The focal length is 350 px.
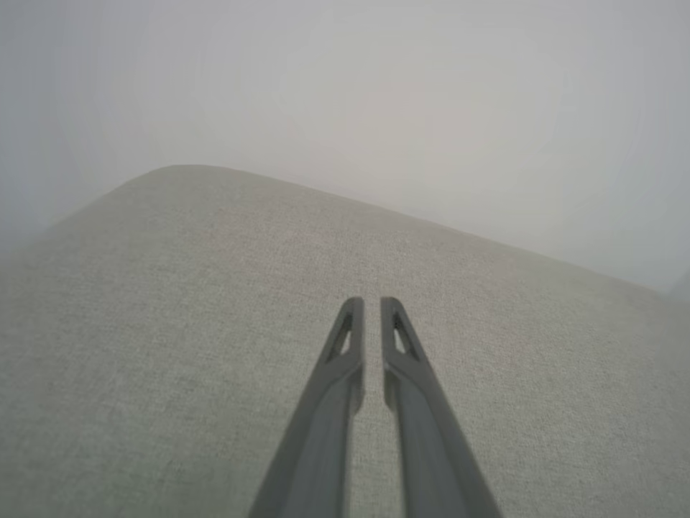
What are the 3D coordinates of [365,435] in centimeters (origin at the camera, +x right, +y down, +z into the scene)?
(1.2, 10.2, 20.5)

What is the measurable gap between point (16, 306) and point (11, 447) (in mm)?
99

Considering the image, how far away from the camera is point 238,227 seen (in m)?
0.34

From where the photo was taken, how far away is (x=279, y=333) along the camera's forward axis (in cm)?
24.8

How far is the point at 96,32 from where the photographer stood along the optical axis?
0.51 m

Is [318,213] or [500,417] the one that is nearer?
[500,417]

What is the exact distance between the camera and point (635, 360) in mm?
270

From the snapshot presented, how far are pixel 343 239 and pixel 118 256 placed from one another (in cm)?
18.4

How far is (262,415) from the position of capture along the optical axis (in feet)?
0.68

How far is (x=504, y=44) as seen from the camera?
482mm

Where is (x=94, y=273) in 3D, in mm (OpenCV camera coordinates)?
(-182, 10, 271)

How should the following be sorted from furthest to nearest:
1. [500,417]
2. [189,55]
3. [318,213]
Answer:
[189,55] > [318,213] > [500,417]

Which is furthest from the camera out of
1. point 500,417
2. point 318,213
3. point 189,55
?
point 189,55

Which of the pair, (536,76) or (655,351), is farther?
(536,76)

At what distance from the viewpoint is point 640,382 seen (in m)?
0.25

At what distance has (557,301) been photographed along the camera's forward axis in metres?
0.31

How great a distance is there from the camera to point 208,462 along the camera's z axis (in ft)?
0.61

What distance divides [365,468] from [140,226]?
0.27 meters

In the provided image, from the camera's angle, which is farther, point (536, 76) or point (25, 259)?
point (536, 76)

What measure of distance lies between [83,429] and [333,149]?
50.0cm

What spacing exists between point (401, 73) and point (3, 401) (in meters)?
0.55

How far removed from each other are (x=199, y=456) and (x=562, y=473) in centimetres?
20.8

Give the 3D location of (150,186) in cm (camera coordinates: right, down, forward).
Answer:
(-20.4, -7.7, 38.6)
